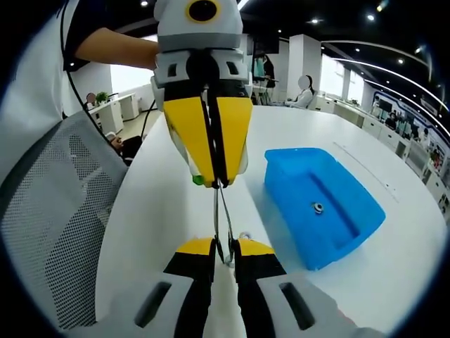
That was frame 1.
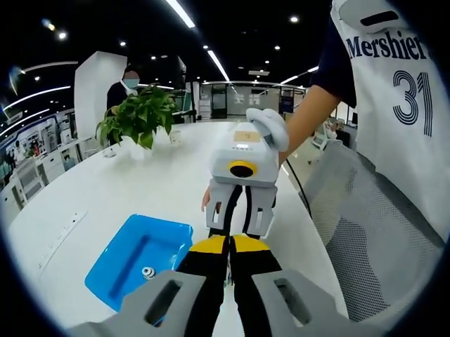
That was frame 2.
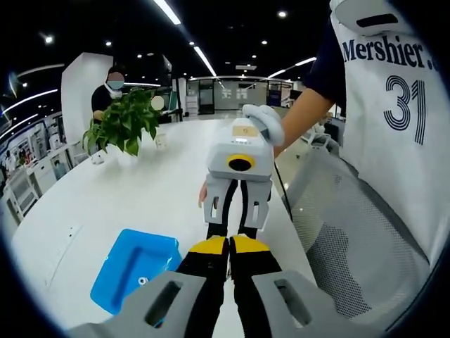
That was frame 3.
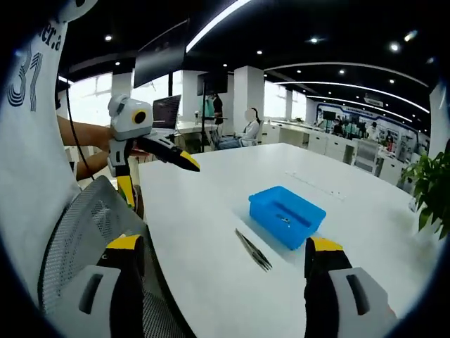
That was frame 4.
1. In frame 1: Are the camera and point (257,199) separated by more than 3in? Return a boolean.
true
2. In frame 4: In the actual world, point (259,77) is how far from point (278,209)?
Measured in 3D, the distance from point (259,77) to point (278,209) is 181.1in.
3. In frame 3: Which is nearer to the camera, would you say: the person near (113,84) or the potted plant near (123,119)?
Of the person near (113,84) and the potted plant near (123,119), the shallower in depth is the potted plant.
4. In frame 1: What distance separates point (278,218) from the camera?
Point (278,218) has a depth from the camera of 6.9in.
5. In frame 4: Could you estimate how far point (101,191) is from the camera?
Measured from the camera, point (101,191) is 8.0in away.
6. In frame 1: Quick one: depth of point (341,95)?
Point (341,95) has a depth from the camera of 145.8in.
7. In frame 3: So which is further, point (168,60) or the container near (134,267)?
Comparing point (168,60) with the container near (134,267), the object at greater depth is point (168,60).
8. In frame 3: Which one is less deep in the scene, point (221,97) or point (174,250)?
Of point (221,97) and point (174,250), nearest the camera position is point (174,250).
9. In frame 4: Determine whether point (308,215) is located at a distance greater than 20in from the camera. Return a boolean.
false
